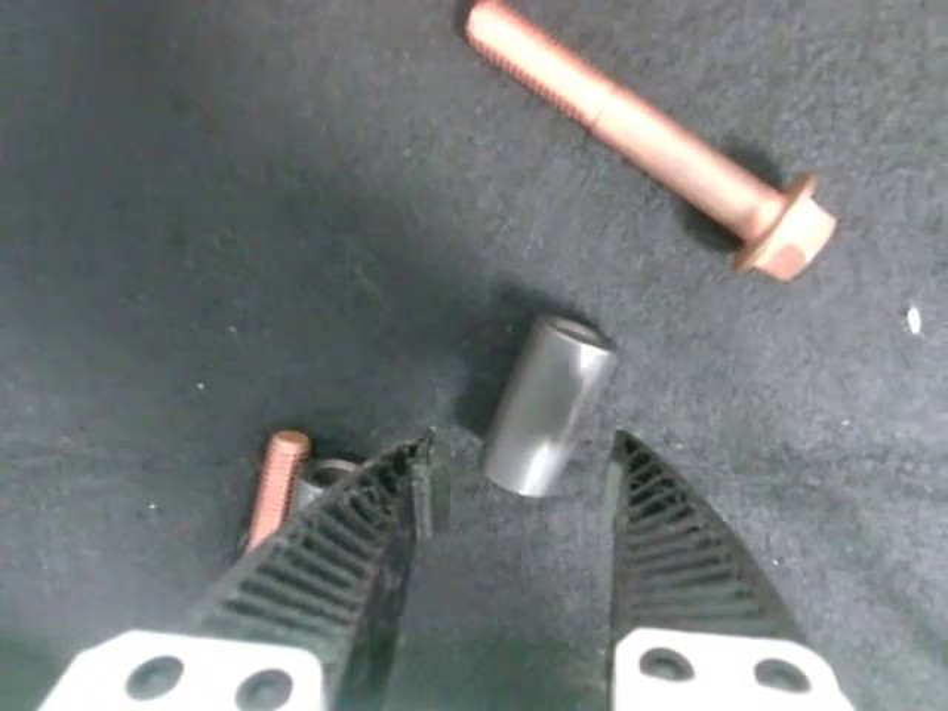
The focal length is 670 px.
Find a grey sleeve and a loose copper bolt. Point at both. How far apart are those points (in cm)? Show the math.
Grey sleeve: at (548, 403), depth: about 13.5 cm
Loose copper bolt: at (652, 141), depth: about 11.7 cm
Difference in the image plane: about 5.0 cm
Depth difference = 13.5 - 11.7 = 1.8 cm
Straight-line distance = sqrt(difference in the image plane^2 + depth difference^2) = sqrt(5.0^2 + 1.8^2) = 5.3 cm
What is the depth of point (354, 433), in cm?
15.1
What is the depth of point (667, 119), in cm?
11.9
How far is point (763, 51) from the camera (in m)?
0.116
